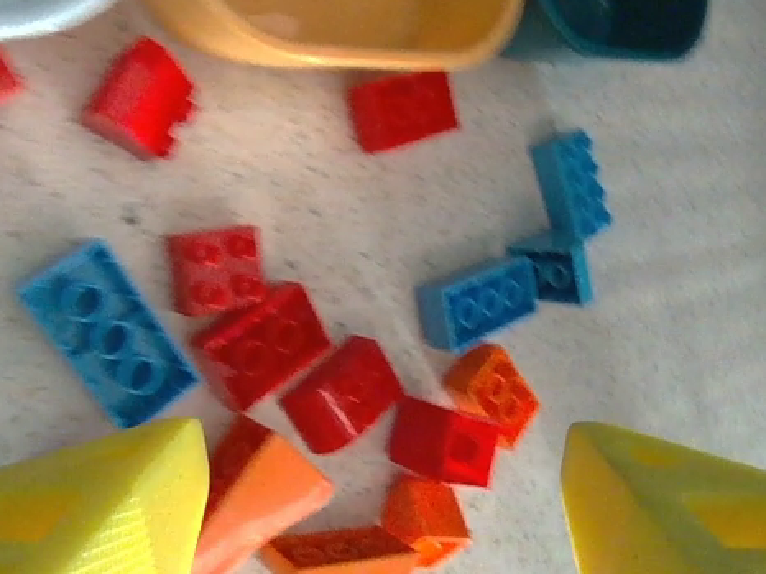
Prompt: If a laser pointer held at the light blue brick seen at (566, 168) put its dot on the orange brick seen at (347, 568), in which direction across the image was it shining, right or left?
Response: left

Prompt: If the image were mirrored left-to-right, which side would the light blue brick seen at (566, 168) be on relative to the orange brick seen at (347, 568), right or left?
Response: left

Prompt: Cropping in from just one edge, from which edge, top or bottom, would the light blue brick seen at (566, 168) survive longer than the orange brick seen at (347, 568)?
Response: bottom

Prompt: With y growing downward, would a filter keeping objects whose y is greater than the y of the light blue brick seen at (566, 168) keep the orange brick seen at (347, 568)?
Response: yes

